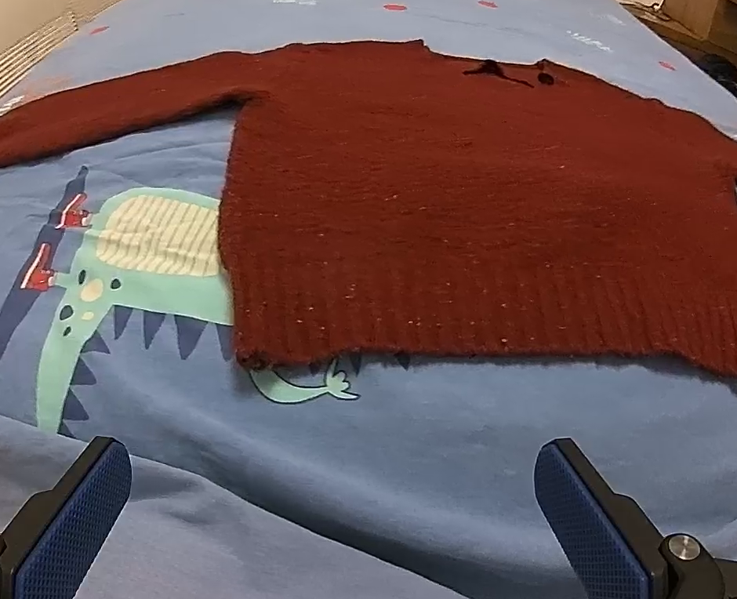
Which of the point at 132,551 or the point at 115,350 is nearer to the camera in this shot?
the point at 132,551

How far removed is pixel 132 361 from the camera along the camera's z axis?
256mm

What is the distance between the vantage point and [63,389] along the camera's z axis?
0.242m

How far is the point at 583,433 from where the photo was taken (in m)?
0.237

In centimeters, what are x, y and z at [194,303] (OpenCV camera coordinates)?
(-10.6, 0.3, 28.5)

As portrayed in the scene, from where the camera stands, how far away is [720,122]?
60.6 cm

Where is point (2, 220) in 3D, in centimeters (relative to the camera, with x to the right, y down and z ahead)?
(-32.3, -7.1, 33.8)

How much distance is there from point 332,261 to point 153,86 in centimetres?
34.9

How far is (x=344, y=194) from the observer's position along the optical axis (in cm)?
33.4

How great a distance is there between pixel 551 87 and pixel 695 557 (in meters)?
0.535

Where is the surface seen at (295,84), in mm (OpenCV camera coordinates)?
(-68, -209, 436)

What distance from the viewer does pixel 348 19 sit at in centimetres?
67.7

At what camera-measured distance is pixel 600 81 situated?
52.8 centimetres

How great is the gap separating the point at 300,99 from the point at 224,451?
0.319m

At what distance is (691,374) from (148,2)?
109.1cm

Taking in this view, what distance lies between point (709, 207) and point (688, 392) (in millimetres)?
216

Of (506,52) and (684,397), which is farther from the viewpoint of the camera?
(506,52)

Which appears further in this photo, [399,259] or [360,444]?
[399,259]

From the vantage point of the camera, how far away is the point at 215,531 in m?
0.205

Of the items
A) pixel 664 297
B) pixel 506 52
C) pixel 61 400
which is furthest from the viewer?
pixel 506 52

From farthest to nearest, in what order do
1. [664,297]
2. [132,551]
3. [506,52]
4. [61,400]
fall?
[506,52] → [664,297] → [61,400] → [132,551]

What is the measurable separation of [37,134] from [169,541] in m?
0.456

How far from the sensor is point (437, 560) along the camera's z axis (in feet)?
0.672
